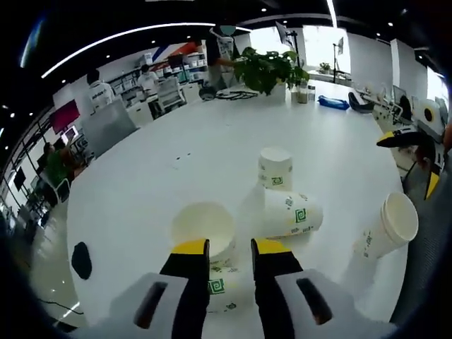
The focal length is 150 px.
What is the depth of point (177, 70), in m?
4.184
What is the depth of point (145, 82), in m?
3.005
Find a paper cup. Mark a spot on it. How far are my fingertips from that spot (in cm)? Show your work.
Where the fingertips would meet: pixel (226, 226), depth ≈ 12.4 cm
Paper cup: pixel (275, 160), depth ≈ 20.8 cm
Ahead = object depth - fingertip depth = 20.8 - 12.4 = 8.4 cm
Right of the fingertips ≈ 6.9 cm
Down from the fingertips ≈ -6.3 cm
Distance = √(ahead² + right² + down²) = √(8.4² + 6.9² + (-6.3)²) = 12.6 cm
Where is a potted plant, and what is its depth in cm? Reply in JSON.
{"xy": [261, 70], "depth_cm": 56.5}
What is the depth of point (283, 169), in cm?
21.4
